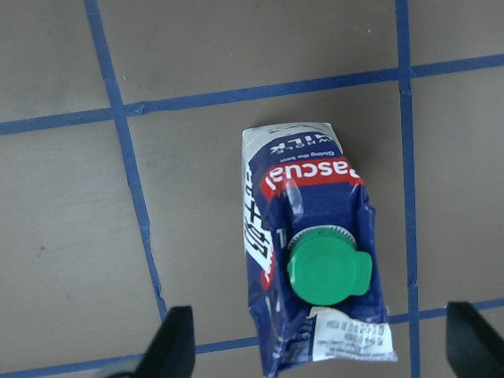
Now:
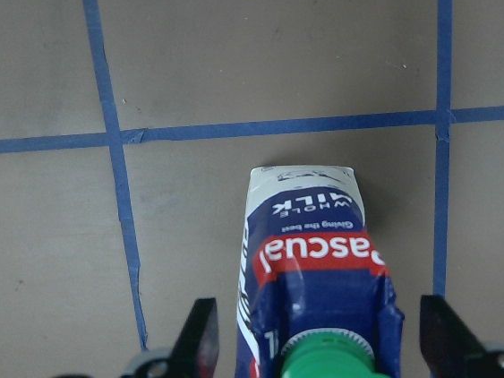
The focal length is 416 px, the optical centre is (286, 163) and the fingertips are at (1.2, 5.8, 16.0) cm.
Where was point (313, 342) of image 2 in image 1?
[311, 234]
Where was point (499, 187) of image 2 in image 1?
[456, 130]
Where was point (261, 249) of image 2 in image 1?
[266, 175]
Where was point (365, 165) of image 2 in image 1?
[341, 120]
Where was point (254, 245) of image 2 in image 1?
[259, 177]
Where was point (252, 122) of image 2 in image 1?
[241, 89]
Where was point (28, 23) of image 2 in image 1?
[31, 14]
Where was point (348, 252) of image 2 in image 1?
[332, 171]
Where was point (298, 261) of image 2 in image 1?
[295, 180]
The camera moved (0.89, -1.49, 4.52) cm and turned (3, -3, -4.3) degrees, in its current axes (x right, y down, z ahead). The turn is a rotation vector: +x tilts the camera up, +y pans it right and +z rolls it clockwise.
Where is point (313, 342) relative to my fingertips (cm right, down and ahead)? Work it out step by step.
Match in image 1: (311, 234)
Lens distortion: small
With the camera's turn undone = (311, 234) rotated by (-3, 3, 4.3) degrees = (327, 260)
Parallax in y = 260 - 342 = -82 px
Pixels from centre = 260 - 163 = 97 px
Depth = (focal length × move down - pixels from centre × move ahead) / parallax = (416 × (-1.49) - 97 × 4.52) / (-82) = (-619.84 - 438.44) / (-82) = -1058.28 / (-82) = 12.9 cm
Right of the camera = (x - centre x) × depth / focal length = (313 - 286) × 12.9 / 416 = 0.8 cm
Down from the camera = (y - centre y) × depth / focal length = (342 - 163) × 12.9 / 416 = 5.6 cm
From the fingertips = (right, down, depth) - fingertips = (0.8, 5.6, 12.9) - (1.2, 5.8, 16.0) = (-0.4, -0.2, -3.1) cm
Between the fingers? maybe
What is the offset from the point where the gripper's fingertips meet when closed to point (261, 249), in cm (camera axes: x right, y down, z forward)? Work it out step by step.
Match in image 1: (266, 175)
Lens distortion: small
With the camera's turn undone = (266, 175) rotated by (-3, 3, 4.3) degrees = (286, 196)
Parallax in y = 196 - 249 = -53 px
Pixels from centre = 196 - 163 = 33 px
Depth = (focal length × move down - pixels from centre × move ahead) / parallax = (416 × (-1.49) - 33 × 4.52) / (-53) = (-619.84 - 149.16) / (-53) = -769 / (-53) = 14.5 cm
Right of the camera = (x - centre x) × depth / focal length = (261 - 286) × 14.5 / 416 = -0.9 cm
Down from the camera = (y - centre y) × depth / focal length = (249 - 163) × 14.5 / 416 = 3.0 cm
From the fingertips = (right, down, depth) - fingertips = (-0.9, 3.0, 14.5) - (1.2, 5.8, 16.0) = (-2.1, -2.8, -1.5) cm
Between the fingers? no
